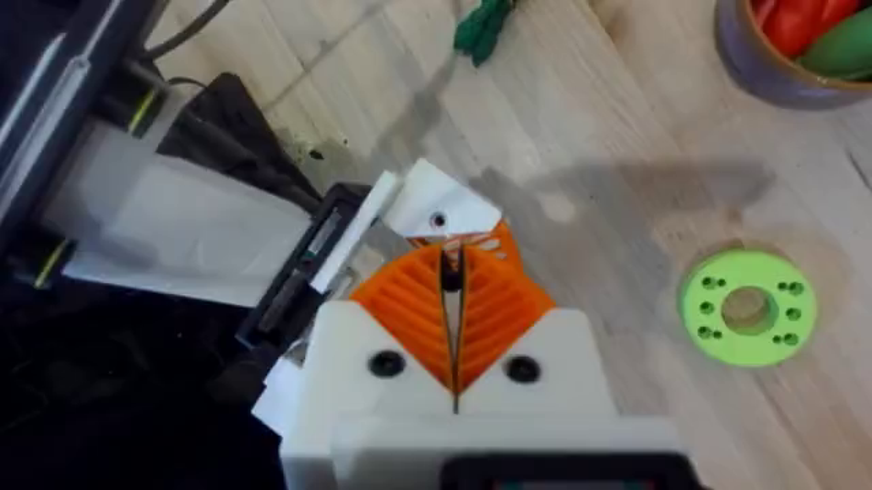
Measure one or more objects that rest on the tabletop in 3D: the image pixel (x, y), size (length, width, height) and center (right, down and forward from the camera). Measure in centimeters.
- lime green ring: [790, 321]; [8.9, 8.7, 2.1]; [23.3, 4.6, 37.6] cm

